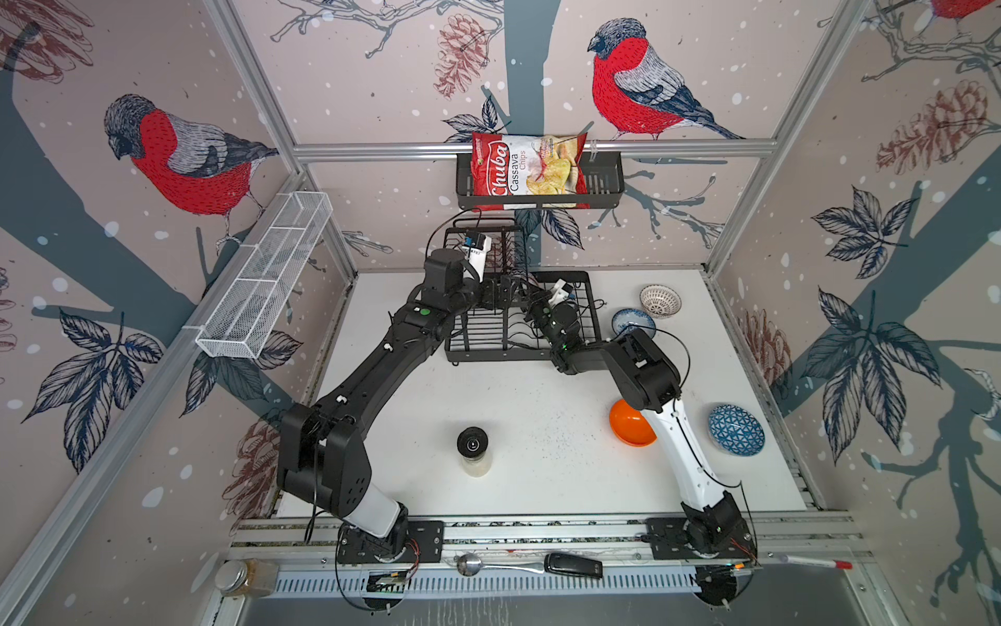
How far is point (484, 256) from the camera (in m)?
0.735
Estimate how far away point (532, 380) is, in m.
0.977
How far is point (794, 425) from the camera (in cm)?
93.0
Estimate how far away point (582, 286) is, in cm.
118.6
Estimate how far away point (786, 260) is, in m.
0.944
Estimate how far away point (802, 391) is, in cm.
89.4
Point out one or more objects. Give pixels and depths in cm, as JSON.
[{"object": "blue geometric patterned bowl", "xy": [730, 425], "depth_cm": 88.8}, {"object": "white brown lattice bowl", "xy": [661, 301], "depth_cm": 113.4}, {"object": "black lid jar", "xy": [472, 442], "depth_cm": 76.1}]
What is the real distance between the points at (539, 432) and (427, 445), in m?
0.261
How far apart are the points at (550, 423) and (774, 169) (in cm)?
87.5
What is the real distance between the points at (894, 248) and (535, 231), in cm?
81.1
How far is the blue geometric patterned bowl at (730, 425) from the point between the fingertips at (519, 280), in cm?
61.7
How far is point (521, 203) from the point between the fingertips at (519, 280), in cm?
20.6
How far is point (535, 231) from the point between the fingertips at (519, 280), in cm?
24.9
